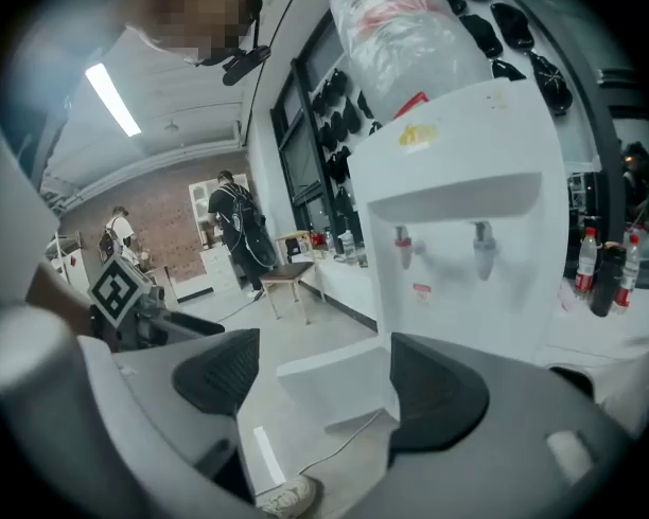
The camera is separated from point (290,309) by 1.48 meters.
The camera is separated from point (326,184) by 1.32 meters.
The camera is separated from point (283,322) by 1.29 meters.
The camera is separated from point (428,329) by 0.26 meters.
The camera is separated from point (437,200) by 0.18 meters.
